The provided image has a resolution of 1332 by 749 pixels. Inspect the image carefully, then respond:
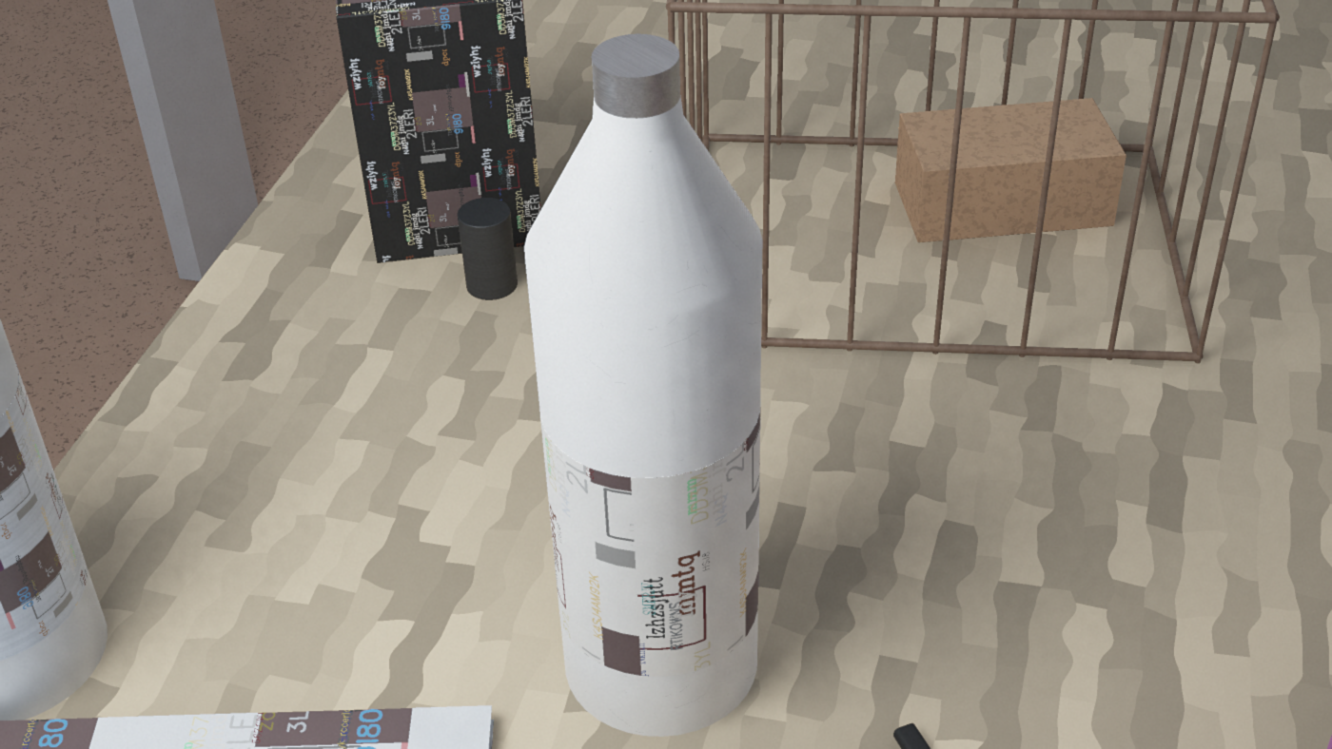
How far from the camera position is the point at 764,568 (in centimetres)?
82.3

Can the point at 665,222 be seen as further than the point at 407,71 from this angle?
No

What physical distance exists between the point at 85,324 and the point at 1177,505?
61.42 inches

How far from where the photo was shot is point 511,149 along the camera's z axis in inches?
38.94

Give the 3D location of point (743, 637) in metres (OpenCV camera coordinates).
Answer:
(0.033, 0.113, 0.735)

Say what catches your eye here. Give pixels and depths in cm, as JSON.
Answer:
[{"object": "cylinder", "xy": [487, 248], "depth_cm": 97.0}, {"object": "bottle", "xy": [650, 405], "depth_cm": 62.5}]

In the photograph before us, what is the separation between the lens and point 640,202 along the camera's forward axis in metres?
0.590

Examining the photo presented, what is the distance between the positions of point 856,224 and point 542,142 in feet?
0.992

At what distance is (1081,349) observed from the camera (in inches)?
36.84

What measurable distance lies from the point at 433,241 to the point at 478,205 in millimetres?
57

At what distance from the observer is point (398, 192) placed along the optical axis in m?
0.995

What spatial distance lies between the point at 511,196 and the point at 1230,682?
0.488 meters

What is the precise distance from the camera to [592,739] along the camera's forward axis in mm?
747

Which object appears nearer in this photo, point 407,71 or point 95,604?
point 95,604

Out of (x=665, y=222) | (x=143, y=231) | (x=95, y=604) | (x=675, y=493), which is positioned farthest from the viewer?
(x=143, y=231)

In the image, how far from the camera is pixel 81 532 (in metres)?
0.854

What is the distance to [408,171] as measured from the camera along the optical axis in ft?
3.239

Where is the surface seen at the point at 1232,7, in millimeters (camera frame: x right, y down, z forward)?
(412, -267, 1242)
